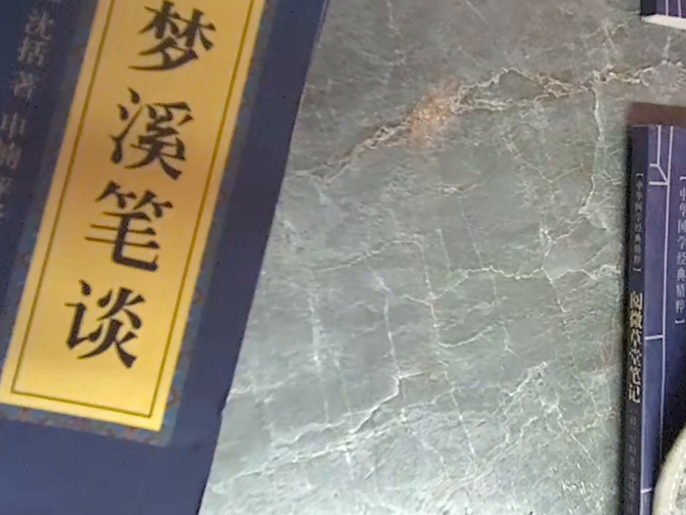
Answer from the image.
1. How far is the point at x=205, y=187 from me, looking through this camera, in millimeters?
147
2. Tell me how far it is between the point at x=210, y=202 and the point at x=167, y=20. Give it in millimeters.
36
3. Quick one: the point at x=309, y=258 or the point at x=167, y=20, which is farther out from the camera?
point at x=309, y=258
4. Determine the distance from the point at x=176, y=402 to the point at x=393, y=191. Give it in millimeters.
80
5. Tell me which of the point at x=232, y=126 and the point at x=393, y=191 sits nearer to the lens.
point at x=232, y=126
